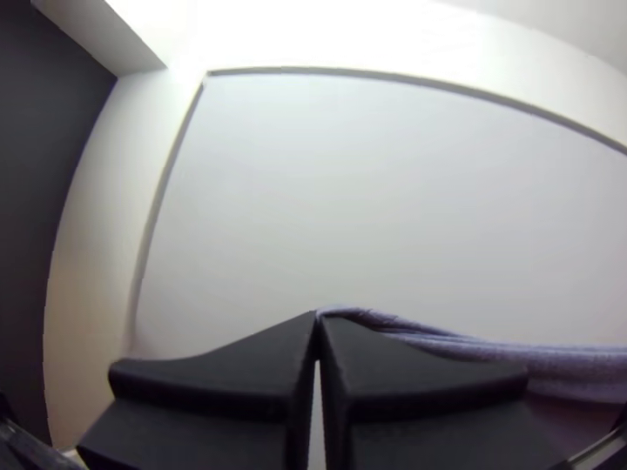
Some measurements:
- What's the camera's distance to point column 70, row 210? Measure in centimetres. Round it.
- Approx. 93 centimetres
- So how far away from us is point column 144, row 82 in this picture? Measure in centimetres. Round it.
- Approx. 96 centimetres
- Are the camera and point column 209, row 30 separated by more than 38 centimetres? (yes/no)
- Yes
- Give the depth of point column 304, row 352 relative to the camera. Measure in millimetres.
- Approx. 63 millimetres
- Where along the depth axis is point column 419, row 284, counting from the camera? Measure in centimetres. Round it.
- Approx. 62 centimetres
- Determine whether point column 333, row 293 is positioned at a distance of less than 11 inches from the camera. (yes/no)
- No
